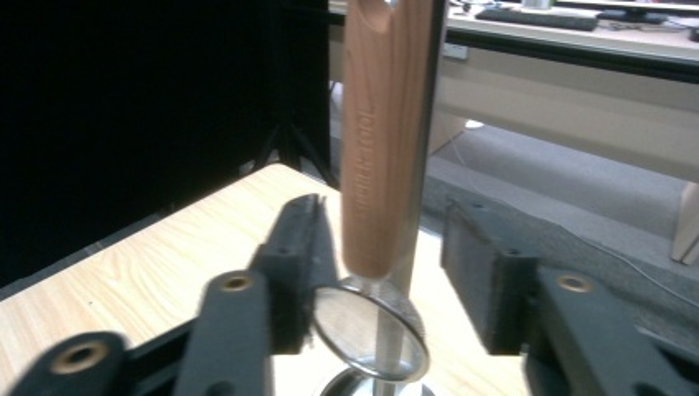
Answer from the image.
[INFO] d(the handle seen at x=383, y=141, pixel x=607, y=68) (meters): 1.134
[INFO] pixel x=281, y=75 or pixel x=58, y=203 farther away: pixel x=281, y=75
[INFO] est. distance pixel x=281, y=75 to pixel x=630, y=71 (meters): 1.176
